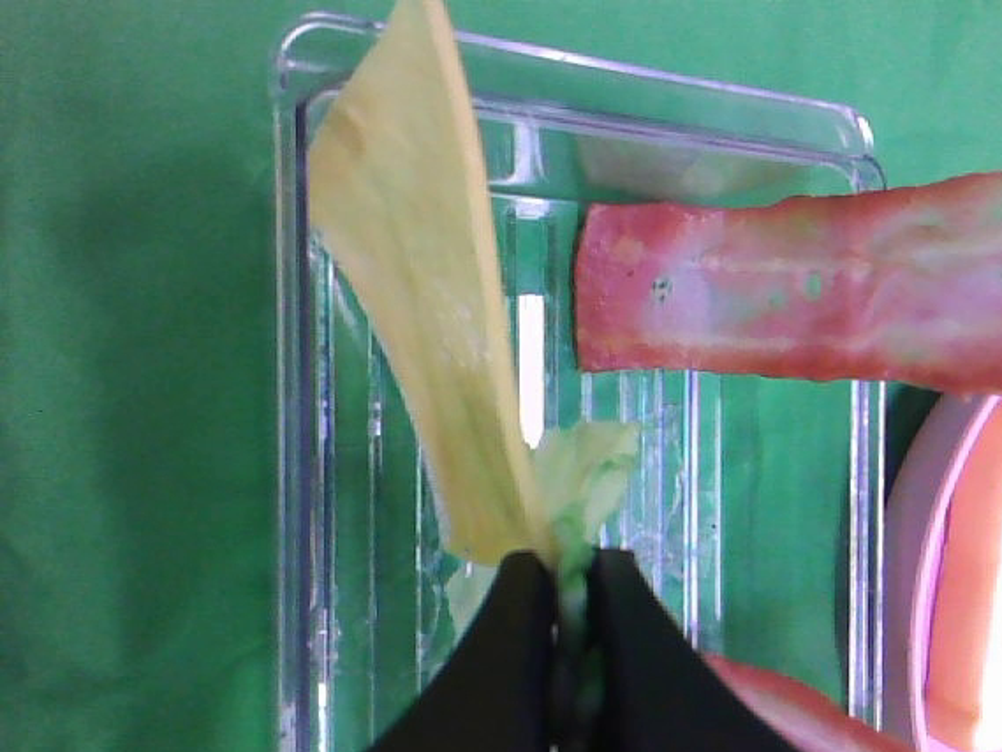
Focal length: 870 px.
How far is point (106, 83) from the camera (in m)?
0.168
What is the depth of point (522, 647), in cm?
9.0
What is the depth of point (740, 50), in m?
0.243
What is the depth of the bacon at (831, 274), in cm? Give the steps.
True size: about 4.2 cm
Endpoints: (828, 197), (835, 377)
Apparent size = sqrt((835 - 828)^2 + (377 - 197)^2) = 180 px
Depth = focal length * true size / apparent size = 870 * 4.2 / 180 = 20.3 cm
